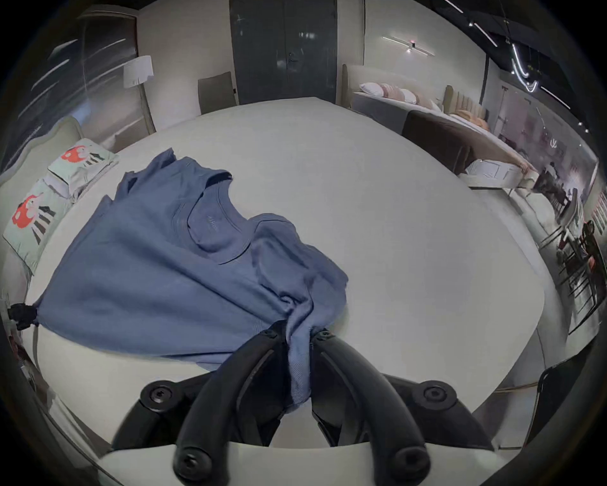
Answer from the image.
| lens-to-spot at [425, 368] distance | 0.10 m |
| the spot at [452, 175] distance to camera | 0.30 m |
| lens-to-spot at [368, 343] distance | 0.12 m |
| the spot at [311, 90] camera range | 2.08 m |
